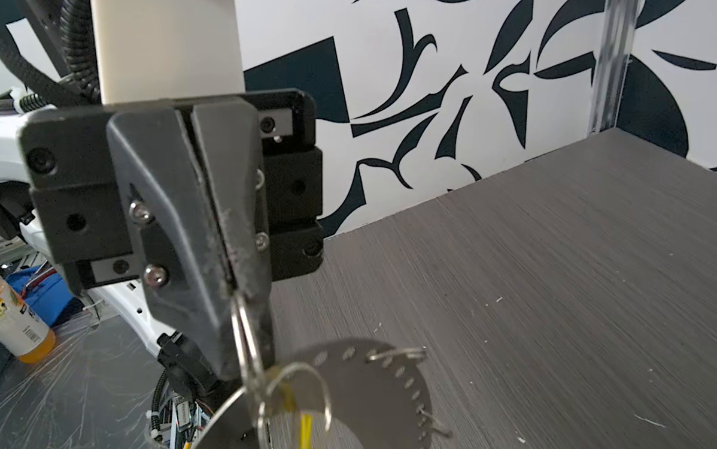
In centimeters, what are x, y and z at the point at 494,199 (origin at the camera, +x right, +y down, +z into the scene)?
(22.2, -3.7, 72.6)

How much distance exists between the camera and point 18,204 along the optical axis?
36.2 cm

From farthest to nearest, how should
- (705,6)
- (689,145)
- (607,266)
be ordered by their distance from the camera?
(689,145) → (705,6) → (607,266)

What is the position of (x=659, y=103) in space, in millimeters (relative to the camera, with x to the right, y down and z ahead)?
(488, -184, 761)

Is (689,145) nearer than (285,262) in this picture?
No

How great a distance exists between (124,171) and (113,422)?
55.1cm

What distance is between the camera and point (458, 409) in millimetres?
457

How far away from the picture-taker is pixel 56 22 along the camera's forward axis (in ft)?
0.53

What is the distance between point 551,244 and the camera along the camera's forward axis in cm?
62.2

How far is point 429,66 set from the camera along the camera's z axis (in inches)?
28.11

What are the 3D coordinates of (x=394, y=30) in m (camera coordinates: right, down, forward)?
(0.050, -0.284, 0.664)

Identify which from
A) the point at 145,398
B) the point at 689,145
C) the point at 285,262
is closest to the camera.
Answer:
the point at 285,262

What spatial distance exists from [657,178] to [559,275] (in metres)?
0.25

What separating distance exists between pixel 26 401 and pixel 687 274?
93.9 cm

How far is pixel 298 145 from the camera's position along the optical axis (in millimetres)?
160

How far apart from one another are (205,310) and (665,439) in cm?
48.5

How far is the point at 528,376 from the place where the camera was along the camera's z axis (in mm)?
475

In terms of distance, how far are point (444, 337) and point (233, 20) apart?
0.47 metres

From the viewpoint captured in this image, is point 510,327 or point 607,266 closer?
point 510,327

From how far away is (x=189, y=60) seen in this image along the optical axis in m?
0.13

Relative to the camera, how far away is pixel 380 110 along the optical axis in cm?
72.4

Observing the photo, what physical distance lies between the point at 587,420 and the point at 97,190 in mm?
479

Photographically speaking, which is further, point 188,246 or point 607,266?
point 607,266
